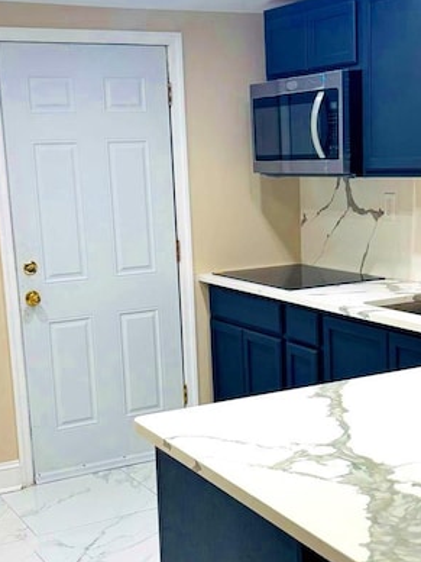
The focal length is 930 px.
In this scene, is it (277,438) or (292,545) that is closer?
(292,545)

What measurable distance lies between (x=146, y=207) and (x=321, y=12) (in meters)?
1.19

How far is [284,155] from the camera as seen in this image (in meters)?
4.24

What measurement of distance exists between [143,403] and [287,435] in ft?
9.15

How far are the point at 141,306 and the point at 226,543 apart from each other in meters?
2.78

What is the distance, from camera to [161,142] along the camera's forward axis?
4442mm

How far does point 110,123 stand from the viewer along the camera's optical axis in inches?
170

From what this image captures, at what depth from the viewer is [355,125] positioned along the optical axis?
3.82 metres

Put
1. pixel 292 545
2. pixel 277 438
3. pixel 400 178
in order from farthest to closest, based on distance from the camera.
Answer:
pixel 400 178, pixel 277 438, pixel 292 545

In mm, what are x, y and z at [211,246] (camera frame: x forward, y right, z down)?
(4585, 9, -164)

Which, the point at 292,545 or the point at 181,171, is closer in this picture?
the point at 292,545

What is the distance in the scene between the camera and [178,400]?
4.63 metres

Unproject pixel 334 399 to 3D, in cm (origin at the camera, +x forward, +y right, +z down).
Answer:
(204, 28, 26)

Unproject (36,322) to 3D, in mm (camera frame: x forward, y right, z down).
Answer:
(4259, -786, 191)

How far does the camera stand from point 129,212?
440cm

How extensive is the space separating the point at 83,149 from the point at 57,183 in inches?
7.7

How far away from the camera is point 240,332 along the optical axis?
431 cm

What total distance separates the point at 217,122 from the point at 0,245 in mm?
1198

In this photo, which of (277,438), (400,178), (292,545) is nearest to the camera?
(292,545)

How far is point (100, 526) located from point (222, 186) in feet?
5.75

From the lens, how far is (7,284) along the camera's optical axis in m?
4.16

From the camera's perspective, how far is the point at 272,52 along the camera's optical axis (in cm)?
447

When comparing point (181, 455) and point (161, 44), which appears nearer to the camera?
point (181, 455)
